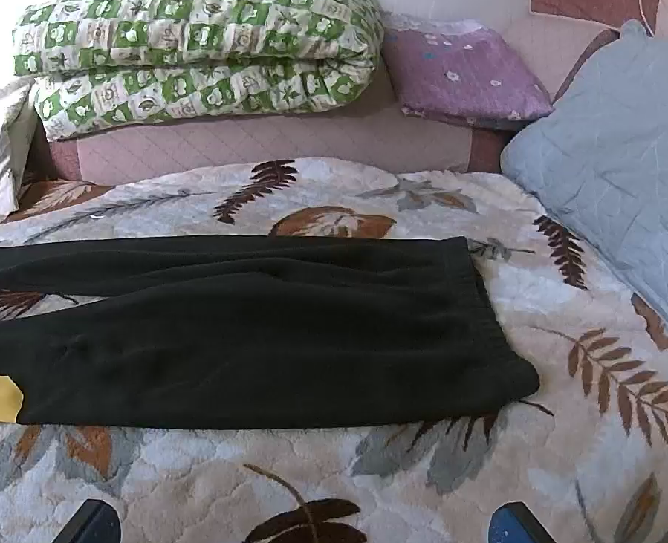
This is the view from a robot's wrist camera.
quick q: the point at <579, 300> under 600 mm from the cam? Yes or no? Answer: Yes.
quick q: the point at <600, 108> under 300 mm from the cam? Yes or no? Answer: No.
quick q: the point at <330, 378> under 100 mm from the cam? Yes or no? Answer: No.
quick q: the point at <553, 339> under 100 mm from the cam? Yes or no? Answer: No.
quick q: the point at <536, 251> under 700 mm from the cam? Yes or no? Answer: Yes.
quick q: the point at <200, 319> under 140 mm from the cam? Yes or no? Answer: No.
